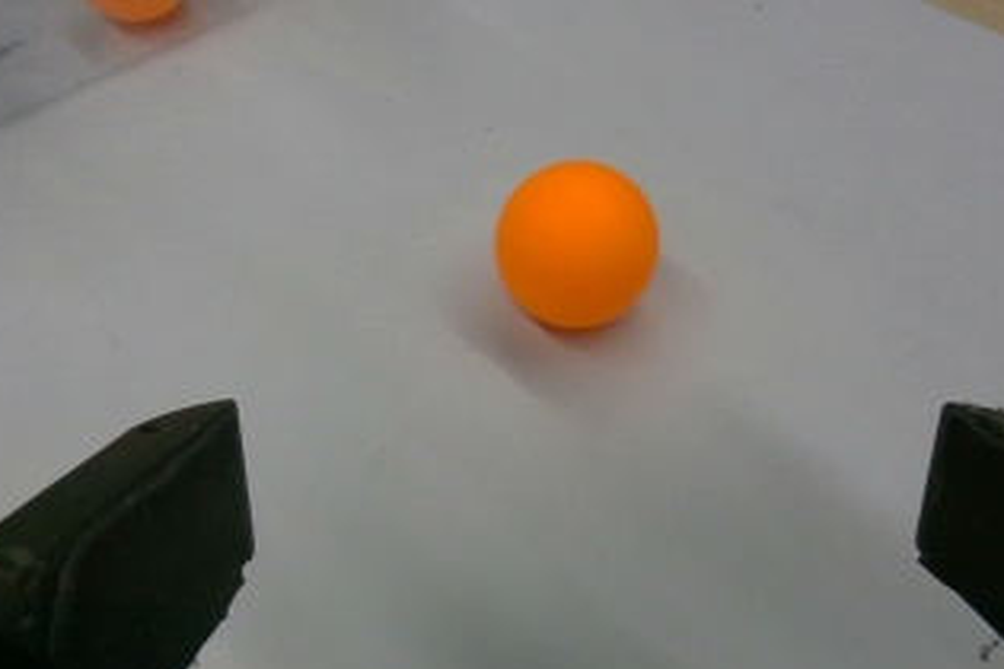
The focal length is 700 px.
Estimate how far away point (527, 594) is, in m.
0.147
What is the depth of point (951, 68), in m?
0.245
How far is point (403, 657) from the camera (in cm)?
14.0
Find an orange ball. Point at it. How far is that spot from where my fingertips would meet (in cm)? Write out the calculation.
Where the fingertips would meet: at (579, 421), depth ≈ 11.2 cm
Orange ball: at (578, 218), depth ≈ 15.2 cm
Forward = object depth - fingertip depth = 15.2 - 11.2 = 4.0 cm
Right of the fingertips ≈ 0.3 cm
Down from the fingertips ≈ -4.2 cm
Distance = sqrt(forward^2 + right^2 + down^2) = sqrt(4.0^2 + 0.3^2 + (-4.2)^2) = 5.8 cm
